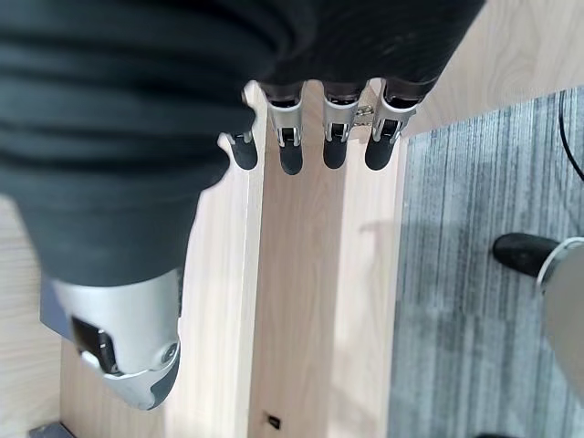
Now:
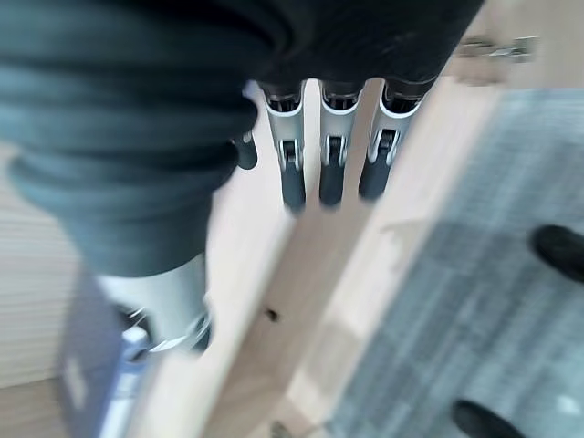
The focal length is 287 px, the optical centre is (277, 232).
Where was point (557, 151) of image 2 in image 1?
[480, 169]
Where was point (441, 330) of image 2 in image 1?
[453, 376]
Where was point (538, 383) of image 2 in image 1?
[568, 401]
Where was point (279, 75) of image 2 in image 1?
on the gripper
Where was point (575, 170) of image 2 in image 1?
[503, 181]
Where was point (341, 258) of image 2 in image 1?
[326, 332]
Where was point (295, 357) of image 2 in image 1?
out of view
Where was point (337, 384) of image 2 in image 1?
out of view
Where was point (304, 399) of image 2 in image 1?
out of view
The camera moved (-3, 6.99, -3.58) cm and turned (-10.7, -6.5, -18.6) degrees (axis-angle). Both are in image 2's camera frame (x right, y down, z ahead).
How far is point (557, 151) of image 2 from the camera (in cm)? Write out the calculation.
Match in image 1: (480, 169)
Lens distortion: small
Without the rotation = (480, 169) rotated by (10.7, 6.5, 18.6) degrees = (563, 187)
Parallax in y = 187 − 151 = 36 px
Pixels from centre = 187 − 232 = -45 px
Depth = (focal length × move down − pixels from centre × move ahead) ÷ parallax = (287 × 6.99 − (-45) × (-3.58)) ÷ 36 = (2006.13 − 161.1) ÷ 36 = 1845.03 ÷ 36 = 51.3 cm
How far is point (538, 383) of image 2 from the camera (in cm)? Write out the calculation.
Match in image 1: (568, 401)
Lens distortion: too large to triangulate
Estimated depth ≈ 49.5 cm
